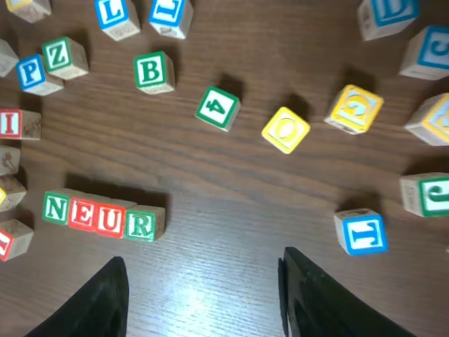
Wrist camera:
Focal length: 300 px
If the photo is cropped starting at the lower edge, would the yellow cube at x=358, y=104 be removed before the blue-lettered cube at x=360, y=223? no
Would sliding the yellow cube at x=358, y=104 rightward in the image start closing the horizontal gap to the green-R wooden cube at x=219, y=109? no
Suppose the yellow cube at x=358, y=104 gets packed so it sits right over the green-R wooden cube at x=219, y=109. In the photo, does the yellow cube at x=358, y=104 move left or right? left
